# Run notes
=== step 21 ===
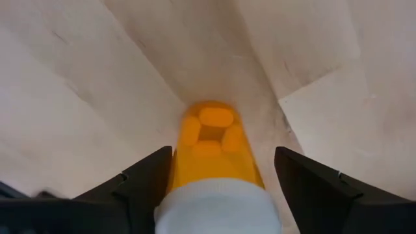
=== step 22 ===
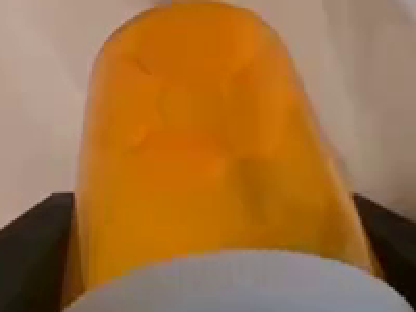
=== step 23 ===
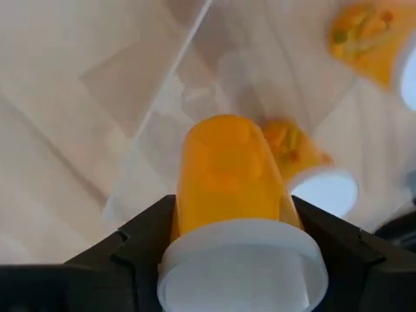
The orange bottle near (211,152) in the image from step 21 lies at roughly 9cm from the camera.
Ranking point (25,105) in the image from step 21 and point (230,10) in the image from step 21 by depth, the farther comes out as point (25,105) in the image from step 21.
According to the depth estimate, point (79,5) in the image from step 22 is 22cm from the camera.
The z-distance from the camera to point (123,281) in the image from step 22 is 7cm.
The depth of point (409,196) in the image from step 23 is 28cm.
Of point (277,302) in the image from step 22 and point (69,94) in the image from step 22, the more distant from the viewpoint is point (69,94) in the image from step 22.
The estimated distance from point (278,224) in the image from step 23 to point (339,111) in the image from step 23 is 18cm.
